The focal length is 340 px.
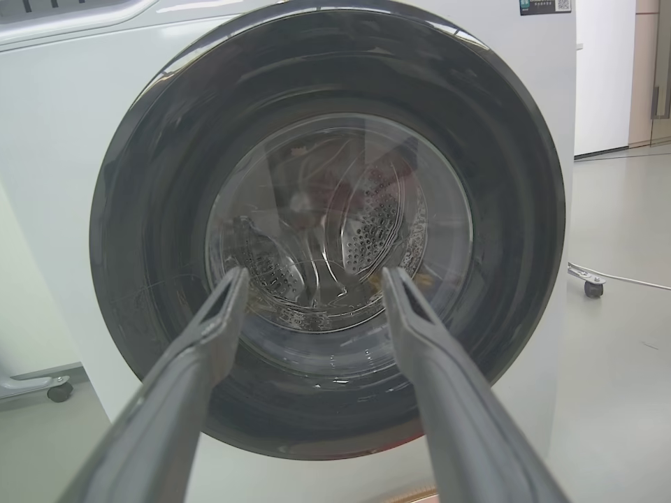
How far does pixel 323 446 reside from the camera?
389 mm

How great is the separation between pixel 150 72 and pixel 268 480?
1.568 feet

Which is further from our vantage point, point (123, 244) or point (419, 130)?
point (419, 130)

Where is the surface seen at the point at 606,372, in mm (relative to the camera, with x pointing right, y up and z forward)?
(610, -272, 775)

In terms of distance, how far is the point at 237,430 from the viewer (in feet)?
1.176

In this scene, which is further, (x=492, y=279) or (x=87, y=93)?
(x=492, y=279)

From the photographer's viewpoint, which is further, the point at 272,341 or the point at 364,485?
the point at 364,485

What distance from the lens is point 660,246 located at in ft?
4.329

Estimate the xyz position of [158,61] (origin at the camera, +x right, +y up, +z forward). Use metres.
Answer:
(-0.141, 0.152, 0.265)

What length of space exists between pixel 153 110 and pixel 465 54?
0.858 feet

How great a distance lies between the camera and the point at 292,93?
284 millimetres

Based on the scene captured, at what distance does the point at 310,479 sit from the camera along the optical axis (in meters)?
0.444

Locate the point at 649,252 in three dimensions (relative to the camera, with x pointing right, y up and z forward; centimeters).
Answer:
(116.0, -0.4, 129.0)

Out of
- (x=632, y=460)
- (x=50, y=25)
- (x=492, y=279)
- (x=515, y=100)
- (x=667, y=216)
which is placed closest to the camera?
(x=50, y=25)

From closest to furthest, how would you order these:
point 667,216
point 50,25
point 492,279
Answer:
point 50,25 → point 492,279 → point 667,216

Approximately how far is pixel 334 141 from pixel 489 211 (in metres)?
0.187

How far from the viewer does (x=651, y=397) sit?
695 millimetres

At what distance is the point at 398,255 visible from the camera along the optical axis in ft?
1.363

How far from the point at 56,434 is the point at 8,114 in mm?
866

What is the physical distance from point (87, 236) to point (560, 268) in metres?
0.531

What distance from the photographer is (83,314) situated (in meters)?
0.314

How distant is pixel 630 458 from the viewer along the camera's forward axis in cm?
58.2

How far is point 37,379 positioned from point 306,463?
101.4 centimetres
